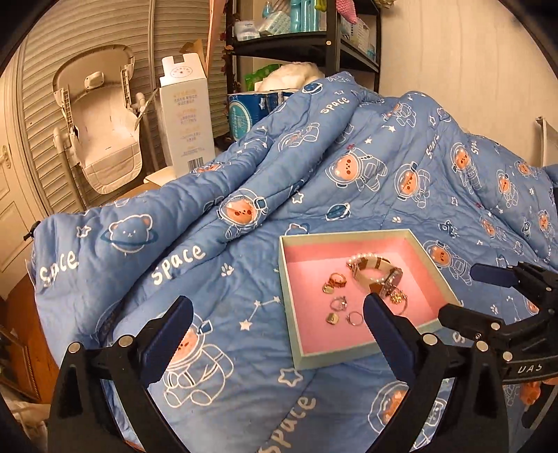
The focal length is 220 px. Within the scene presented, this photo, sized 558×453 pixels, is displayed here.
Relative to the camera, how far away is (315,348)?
0.197 metres

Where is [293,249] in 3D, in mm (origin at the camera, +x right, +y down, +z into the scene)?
(20, 19, 275)

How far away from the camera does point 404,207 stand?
0.372 meters

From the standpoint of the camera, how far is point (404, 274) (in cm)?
27.3

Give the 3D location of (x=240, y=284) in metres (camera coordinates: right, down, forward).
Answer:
(-0.046, 0.060, 0.252)

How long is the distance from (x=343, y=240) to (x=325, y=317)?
0.105 meters

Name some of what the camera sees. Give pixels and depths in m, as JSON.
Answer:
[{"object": "box", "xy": [289, 296], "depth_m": 0.199}]

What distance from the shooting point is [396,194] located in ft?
1.215

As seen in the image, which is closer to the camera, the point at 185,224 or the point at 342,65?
the point at 185,224

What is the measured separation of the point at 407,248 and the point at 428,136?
10.38 inches

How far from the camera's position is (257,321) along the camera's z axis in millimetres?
215

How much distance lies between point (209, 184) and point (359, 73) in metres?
1.358

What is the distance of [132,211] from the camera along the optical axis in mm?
204

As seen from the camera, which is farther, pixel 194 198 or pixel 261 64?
pixel 261 64

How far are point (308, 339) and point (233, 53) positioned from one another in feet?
3.279

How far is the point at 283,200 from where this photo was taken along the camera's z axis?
343mm

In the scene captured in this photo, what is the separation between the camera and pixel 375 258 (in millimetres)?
271

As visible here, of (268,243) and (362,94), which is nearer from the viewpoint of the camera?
(268,243)
